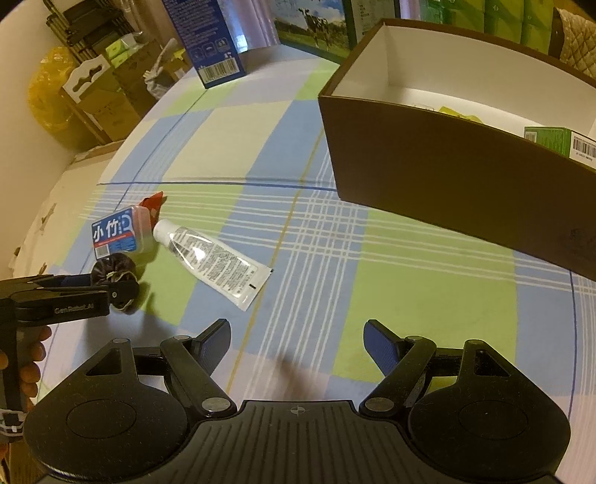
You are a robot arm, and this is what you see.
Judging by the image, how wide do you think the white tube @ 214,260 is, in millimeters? 42 millimeters
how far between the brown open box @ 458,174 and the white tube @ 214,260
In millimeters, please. 224 millimeters
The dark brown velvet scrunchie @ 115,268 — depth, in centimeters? 25.9 centimeters
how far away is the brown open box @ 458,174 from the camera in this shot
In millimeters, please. 171 millimeters
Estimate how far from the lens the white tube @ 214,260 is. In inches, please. 10.2 inches
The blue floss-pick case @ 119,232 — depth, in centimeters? 27.1 centimeters
